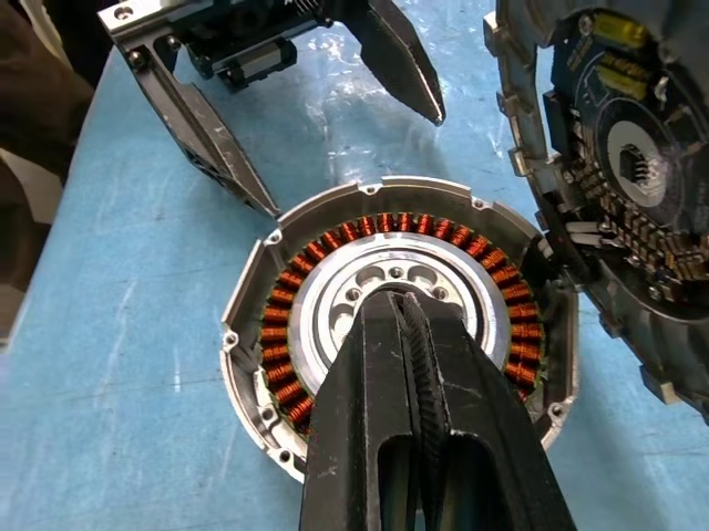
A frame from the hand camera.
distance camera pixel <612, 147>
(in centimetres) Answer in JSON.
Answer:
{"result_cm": 8.4}
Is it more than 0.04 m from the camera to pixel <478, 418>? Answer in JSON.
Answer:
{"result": true}
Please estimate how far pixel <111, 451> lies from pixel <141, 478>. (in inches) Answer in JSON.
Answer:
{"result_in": 0.6}
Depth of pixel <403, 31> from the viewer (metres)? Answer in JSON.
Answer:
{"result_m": 0.169}
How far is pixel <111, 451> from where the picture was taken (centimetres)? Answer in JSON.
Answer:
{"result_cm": 13.7}
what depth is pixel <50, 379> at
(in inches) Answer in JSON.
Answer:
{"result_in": 6.0}
